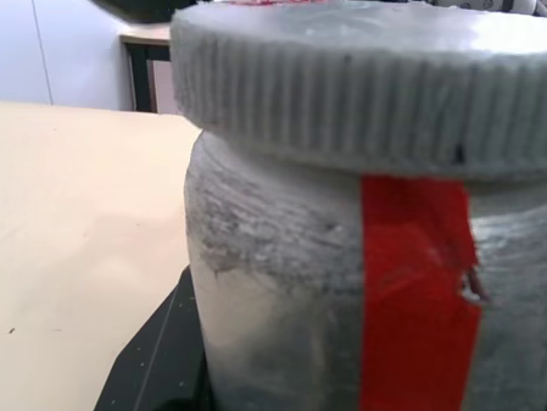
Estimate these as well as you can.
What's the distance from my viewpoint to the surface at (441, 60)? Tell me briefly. The surface at (441, 60) lies at roughly 4.8cm from the camera.
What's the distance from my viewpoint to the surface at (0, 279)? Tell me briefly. The surface at (0, 279) lies at roughly 36.4cm from the camera.
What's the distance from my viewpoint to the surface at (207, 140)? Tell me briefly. The surface at (207, 140) lies at roughly 6.3cm from the camera.
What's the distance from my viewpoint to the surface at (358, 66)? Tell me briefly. The surface at (358, 66) lies at roughly 5.0cm from the camera.
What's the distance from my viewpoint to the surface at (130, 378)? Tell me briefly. The surface at (130, 378) lies at roughly 6.2cm from the camera.
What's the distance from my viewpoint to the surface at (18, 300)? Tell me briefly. The surface at (18, 300) lies at roughly 34.1cm from the camera.
